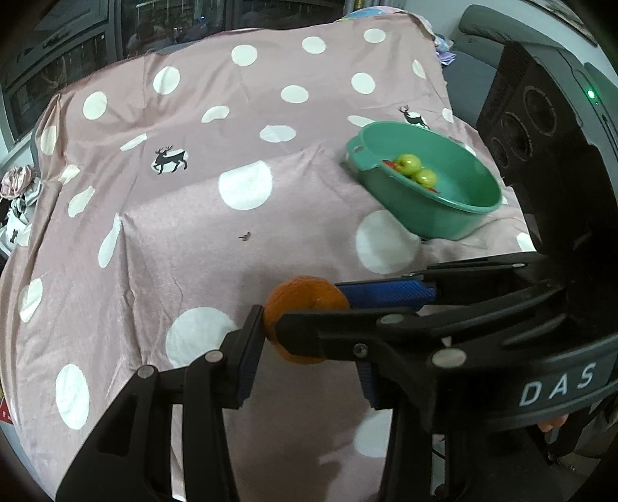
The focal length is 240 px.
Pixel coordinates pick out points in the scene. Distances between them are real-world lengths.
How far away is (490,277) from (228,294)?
20.1cm

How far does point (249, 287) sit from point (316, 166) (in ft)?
0.568

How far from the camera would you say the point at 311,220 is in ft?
0.847

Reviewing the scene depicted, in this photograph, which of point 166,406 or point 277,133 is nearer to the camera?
point 166,406

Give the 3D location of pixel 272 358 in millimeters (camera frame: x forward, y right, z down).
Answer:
(174, -30, 84)

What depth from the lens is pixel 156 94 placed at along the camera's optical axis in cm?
36.1

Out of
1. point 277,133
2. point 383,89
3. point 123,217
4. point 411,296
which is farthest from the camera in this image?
point 383,89

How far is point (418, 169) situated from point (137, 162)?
47.7 centimetres

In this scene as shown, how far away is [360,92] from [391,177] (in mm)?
475

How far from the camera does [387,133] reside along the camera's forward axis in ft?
1.027

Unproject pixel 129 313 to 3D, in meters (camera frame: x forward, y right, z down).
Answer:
(0.156, -0.156, 0.052)

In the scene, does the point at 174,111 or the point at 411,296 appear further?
the point at 174,111

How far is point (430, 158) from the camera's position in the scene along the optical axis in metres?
0.335

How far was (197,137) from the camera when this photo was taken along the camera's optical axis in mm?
376

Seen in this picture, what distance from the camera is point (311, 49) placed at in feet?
1.536

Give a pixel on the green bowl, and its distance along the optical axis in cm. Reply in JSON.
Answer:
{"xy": [433, 216], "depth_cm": 21.5}

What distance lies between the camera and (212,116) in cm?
43.1

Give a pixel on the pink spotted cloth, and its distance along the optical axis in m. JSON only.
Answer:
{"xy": [193, 216], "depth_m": 0.247}

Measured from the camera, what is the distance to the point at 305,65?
1.575 ft
